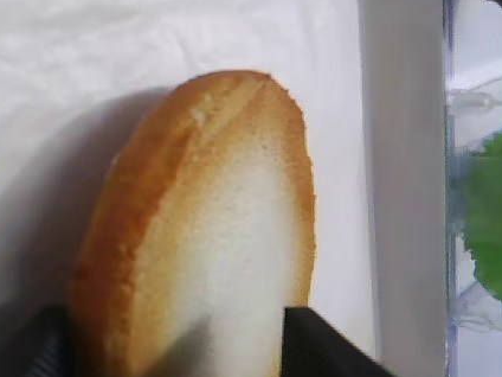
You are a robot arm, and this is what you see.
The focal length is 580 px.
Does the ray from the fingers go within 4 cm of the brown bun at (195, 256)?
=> yes
